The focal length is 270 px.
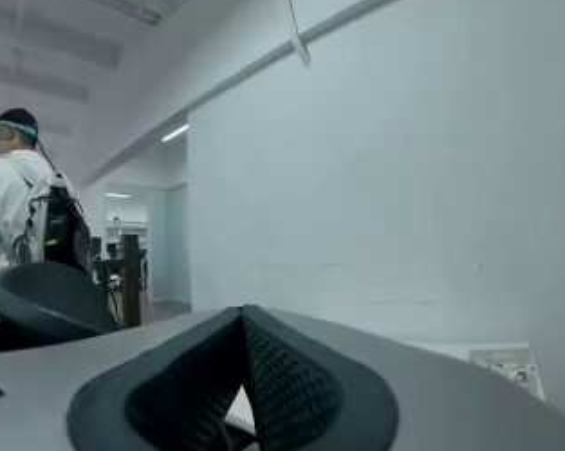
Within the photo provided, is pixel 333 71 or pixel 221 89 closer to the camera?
pixel 333 71

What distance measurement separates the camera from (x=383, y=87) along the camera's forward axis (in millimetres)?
1005

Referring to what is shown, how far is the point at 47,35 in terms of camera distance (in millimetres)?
2027

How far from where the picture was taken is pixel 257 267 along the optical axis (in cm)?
144.4

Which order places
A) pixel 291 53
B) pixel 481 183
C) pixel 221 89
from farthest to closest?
1. pixel 221 89
2. pixel 291 53
3. pixel 481 183

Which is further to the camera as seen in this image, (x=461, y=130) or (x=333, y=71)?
(x=333, y=71)

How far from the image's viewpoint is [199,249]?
1.742 meters

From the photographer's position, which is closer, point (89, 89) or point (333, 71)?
point (333, 71)

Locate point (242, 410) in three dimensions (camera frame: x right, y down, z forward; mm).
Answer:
(-89, 486, 661)

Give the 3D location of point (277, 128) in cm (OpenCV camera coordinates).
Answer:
(-2.1, -49.5, 134.3)

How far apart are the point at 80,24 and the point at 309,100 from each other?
3.098 meters

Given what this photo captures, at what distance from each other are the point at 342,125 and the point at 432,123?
37.5 centimetres

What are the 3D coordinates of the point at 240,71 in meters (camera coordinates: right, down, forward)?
(-0.232, -0.914, 1.434)

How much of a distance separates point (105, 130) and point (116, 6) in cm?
163.2

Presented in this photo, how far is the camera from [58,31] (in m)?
2.052

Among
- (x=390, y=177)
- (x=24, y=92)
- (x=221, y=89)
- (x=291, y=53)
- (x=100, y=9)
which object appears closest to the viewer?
(x=390, y=177)

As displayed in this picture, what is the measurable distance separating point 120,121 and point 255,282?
2522mm

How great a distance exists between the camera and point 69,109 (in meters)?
3.583

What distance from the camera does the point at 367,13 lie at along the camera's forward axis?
100.0cm

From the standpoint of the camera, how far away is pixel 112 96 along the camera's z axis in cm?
281.1

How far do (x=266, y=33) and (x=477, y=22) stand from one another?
107.2 cm

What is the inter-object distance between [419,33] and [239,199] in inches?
47.19

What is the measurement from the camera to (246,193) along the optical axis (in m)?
1.485
